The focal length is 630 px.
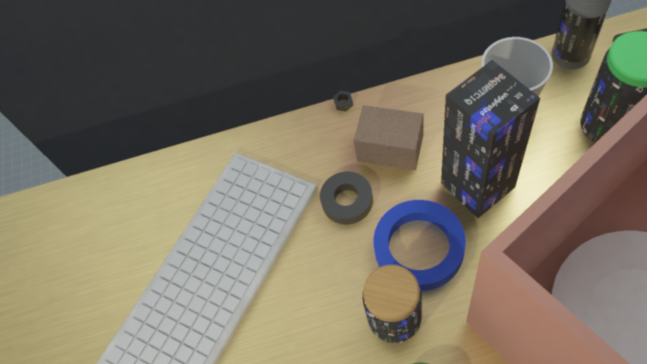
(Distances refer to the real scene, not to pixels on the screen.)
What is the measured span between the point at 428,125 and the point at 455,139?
0.173 metres

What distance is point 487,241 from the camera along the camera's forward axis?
78.2 centimetres

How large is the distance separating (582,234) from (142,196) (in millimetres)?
583

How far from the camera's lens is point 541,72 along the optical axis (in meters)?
0.814

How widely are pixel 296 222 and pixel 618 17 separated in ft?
1.865

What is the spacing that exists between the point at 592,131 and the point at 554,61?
14.1 cm

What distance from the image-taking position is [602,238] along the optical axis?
0.743m

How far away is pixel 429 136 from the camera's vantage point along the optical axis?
86.6 cm

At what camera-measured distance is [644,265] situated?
28.81 inches

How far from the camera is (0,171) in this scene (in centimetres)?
212.4

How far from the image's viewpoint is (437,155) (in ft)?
2.789

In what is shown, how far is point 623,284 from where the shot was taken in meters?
0.727

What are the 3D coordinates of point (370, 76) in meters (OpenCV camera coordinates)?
(0.100, -0.224, 1.328)

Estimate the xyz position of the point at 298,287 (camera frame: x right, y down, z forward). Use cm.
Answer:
(-3.1, 13.1, 78.8)
